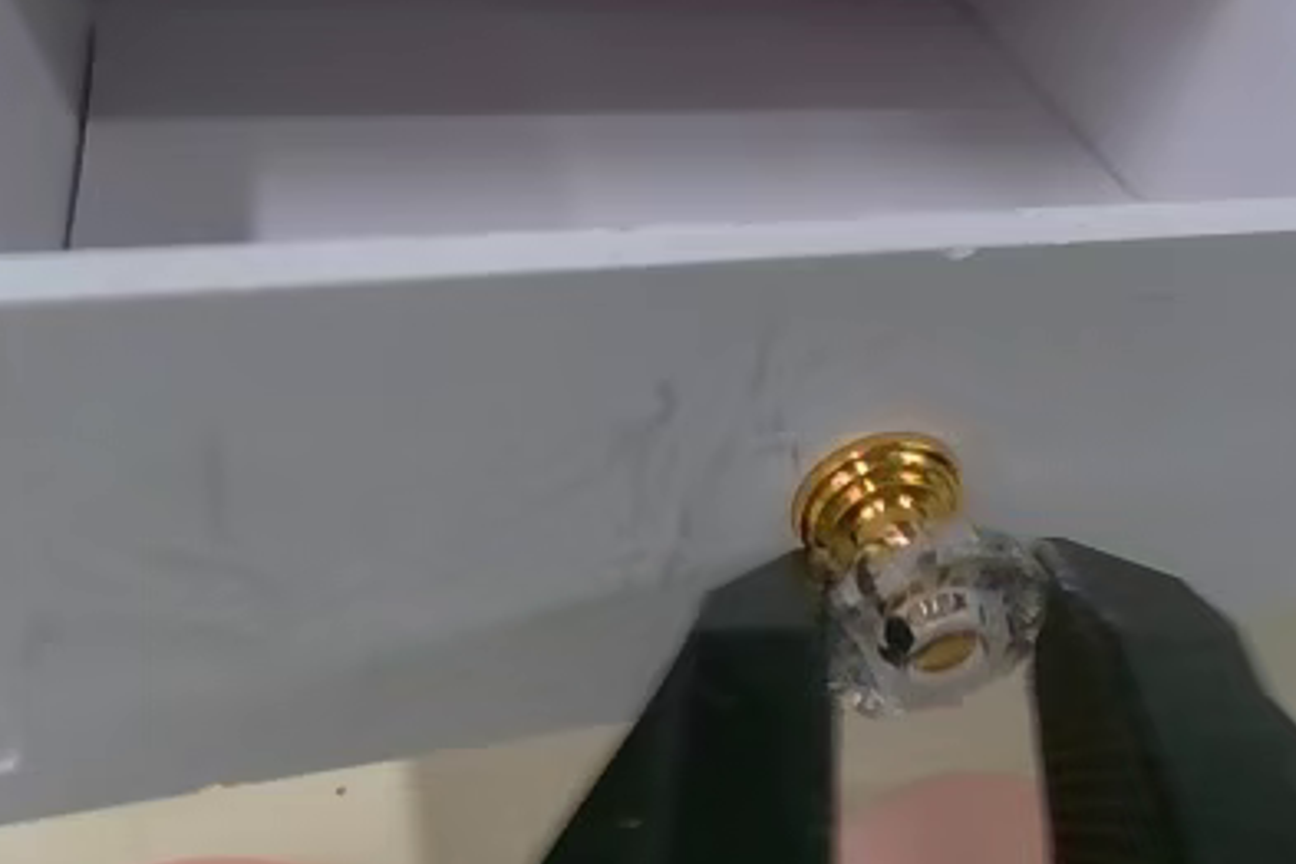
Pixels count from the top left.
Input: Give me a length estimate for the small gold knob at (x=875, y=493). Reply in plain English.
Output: around 1.3cm
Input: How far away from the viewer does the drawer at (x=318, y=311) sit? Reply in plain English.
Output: The drawer at (x=318, y=311) sits about 7.8cm away.
